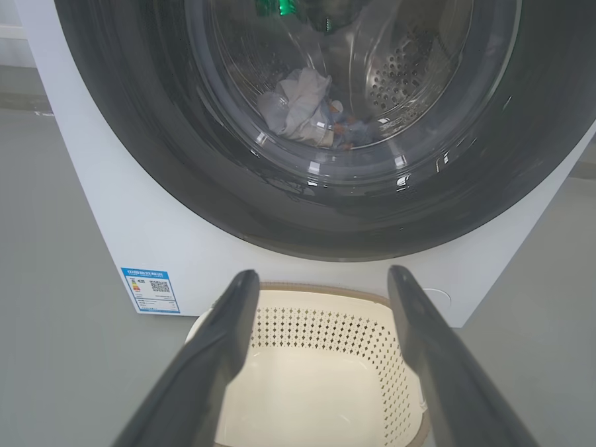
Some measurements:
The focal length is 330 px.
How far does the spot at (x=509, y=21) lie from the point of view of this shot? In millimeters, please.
258 millimetres
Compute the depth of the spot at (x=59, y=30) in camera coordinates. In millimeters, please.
294 millimetres
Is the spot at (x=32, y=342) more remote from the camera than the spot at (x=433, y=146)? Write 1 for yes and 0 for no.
1
